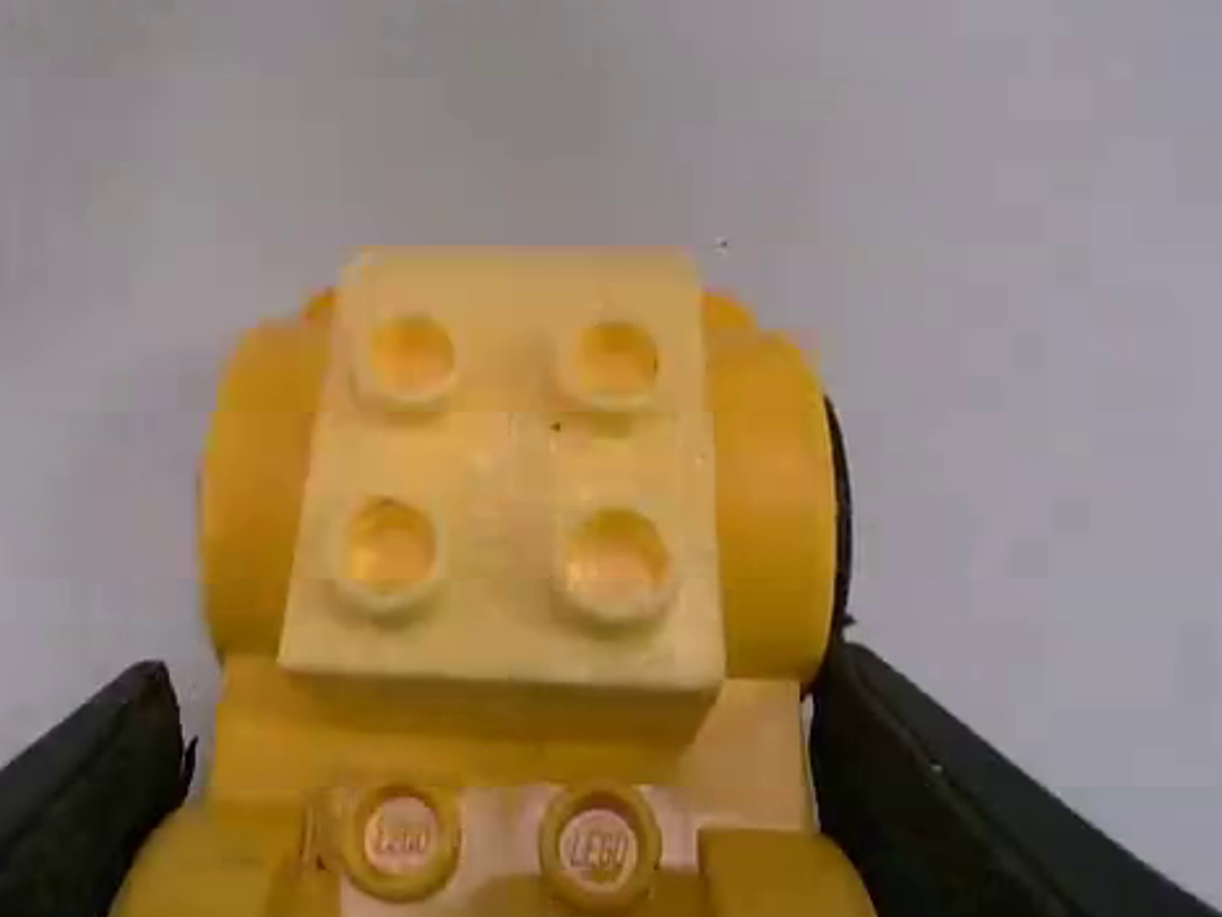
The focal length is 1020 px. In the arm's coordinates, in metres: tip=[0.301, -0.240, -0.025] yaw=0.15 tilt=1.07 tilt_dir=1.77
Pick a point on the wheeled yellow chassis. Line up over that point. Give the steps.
Wheeled yellow chassis: pixel (777, 514)
Spot straight below the gripper: (494, 707)
Gap right in the image: about 0.026 m
Gap up in the image: about 0.010 m
Image right, in the arm's axes = (cos(yaw), sin(yaw)) = (cos(0.15), sin(0.15)) = (0.989, 0.149)
Image up, in the arm's axes = (-sin(yaw), cos(yaw)) = (-0.149, 0.989)
Move = gap right * image right + gap up * image up = 0.026 * (0.989, 0.149) + 0.010 * (-0.149, 0.989) = (0.024, 0.014) m
Target = tip + move = (0.301, -0.240) + (0.024, 0.014) = (0.325, -0.226) m
Length of the move = sqrt(0.024^2 + 0.014^2) = 0.028 m
Lined up before the move (within 0.02 m)? 0.028 >= 0.02, so no
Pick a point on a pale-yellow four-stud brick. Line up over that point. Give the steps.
Pale-yellow four-stud brick: pixel (511, 386)
Spot straight below the gripper: (494, 707)
Gap right in the image: about 0.005 m
Gap up in the image: about 0.017 m
Image right, in the arm's axes = (cos(yaw), sin(yaw)) = (cos(0.15), sin(0.15)) = (0.989, 0.149)
Image up, in the arm's axes = (-sin(yaw), cos(yaw)) = (-0.149, 0.989)
Move = gap right * image right + gap up * image up = 0.005 * (0.989, 0.149) + 0.017 * (-0.149, 0.989) = (0.002, 0.018) m
Target = tip + move = (0.301, -0.240) + (0.002, 0.018) = (0.303, -0.222) m
Length of the move = sqrt(0.002^2 + 0.018^2) = 0.018 m
Lined up before the move (within 0.02 m)? 0.018 < 0.02, so yes
